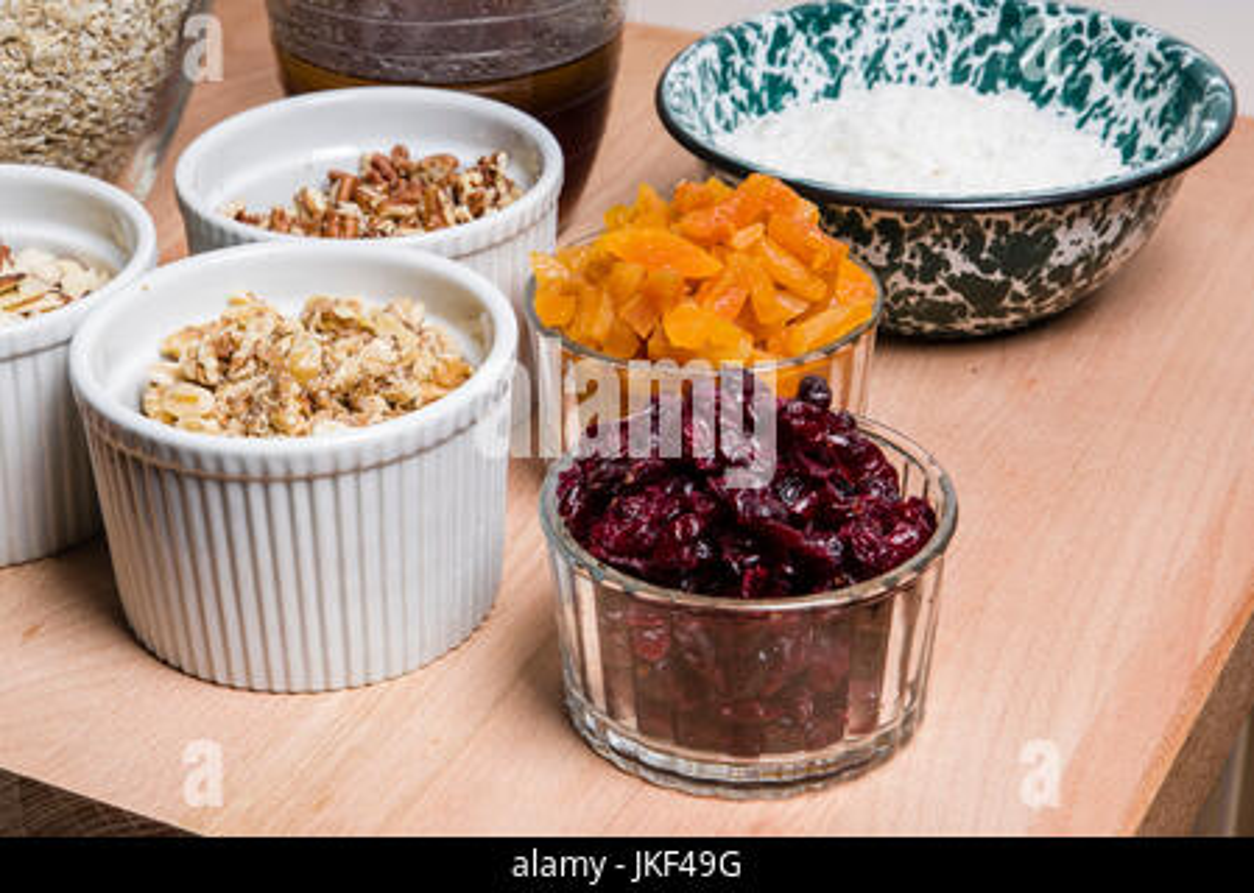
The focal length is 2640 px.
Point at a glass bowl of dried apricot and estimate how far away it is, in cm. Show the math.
Location: (696, 305)
Opposite edges: (534, 336), (869, 272)
Size in the image = sqrt((869 - 534)**2 + (336 - 272)**2) = 341 px
Physical size ~ 7.5 cm
Depth = focal length * physical size / size in the image = 2640 * 7.5 / 341 = 58.1 cm
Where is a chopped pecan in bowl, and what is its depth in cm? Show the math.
Location: (392, 199)
Opposite edges: (227, 216), (515, 182)
Size in the image = sqrt((515 - 227)**2 + (216 - 182)**2) = 290 px
Physical size ~ 6.9 cm
Depth = focal length * physical size / size in the image = 2640 * 6.9 / 290 = 62.8 cm
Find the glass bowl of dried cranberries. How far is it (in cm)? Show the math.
Location: (747, 587)
Opposite edges: (713, 793), (808, 380)
Size in the image = sqrt((808 - 713)**2 + (793 - 380)**2) = 424 px
Physical size ~ 8.3 cm
Depth = focal length * physical size / size in the image = 2640 * 8.3 / 424 = 51.7 cm
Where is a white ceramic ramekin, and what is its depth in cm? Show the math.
Location: (300, 506)
Opposite edges: (115, 299), (456, 640)
Size in the image = sqrt((456 - 115)**2 + (640 - 299)**2) = 482 px
Physical size ~ 9.8 cm
Depth = focal length * physical size / size in the image = 2640 * 9.8 / 482 = 53.7 cm
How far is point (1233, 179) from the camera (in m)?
0.76
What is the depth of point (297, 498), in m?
0.52
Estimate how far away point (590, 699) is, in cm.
52.7
